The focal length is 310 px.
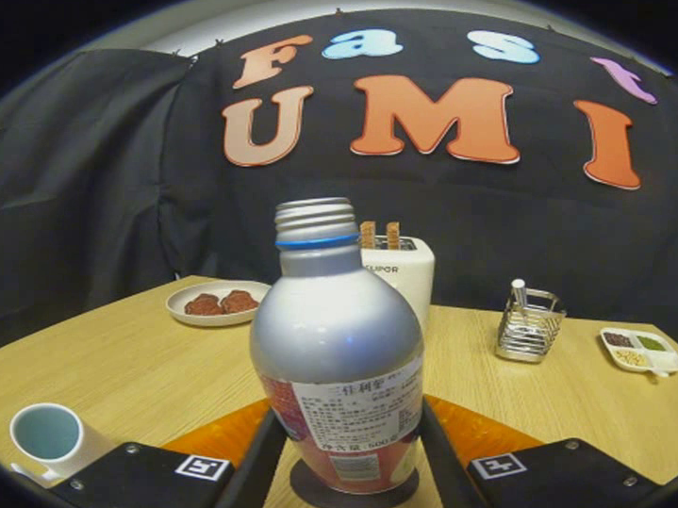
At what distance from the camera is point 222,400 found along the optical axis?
288 millimetres

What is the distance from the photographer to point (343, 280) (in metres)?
0.10

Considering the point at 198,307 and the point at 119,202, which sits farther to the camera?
the point at 119,202

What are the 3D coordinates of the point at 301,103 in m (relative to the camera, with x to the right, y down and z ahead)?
(-0.098, -0.457, 0.714)

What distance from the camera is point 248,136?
785 mm

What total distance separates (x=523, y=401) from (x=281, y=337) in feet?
1.17

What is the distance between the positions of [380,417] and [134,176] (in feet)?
3.08

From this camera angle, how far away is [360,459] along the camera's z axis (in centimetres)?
9.5

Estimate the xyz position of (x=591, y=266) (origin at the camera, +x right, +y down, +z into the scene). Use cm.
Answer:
(59.9, 0.6, 55.5)

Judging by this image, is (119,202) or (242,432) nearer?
(242,432)

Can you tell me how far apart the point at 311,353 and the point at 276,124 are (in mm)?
809

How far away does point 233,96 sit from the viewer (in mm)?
771

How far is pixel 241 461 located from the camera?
0.07 m

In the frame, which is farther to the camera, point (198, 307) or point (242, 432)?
point (198, 307)

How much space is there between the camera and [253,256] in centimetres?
87.5

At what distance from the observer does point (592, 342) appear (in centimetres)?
40.1

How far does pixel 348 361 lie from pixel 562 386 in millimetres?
401
